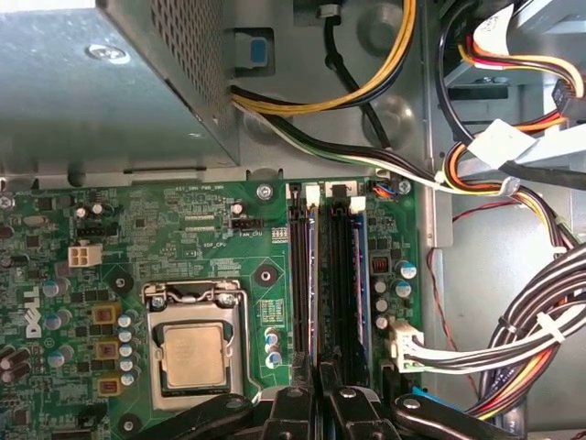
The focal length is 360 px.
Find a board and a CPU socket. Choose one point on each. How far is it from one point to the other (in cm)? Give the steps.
Board: pixel (166, 215), depth ≈ 18.8 cm
CPU socket: pixel (190, 352), depth ≈ 18.3 cm
Offset across the image ≈ 7.1 cm
Depth offset = 18.8 − 18.3 = 0.5 cm
Total distance = √(offset across the image² + depth offset²) = √(7.1² + 0.5²) = 7.1 cm
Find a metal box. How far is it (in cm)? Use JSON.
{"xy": [111, 82], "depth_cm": 7.2}
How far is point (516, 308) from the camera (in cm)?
14.9
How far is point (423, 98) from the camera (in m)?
0.200
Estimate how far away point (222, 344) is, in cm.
18.4
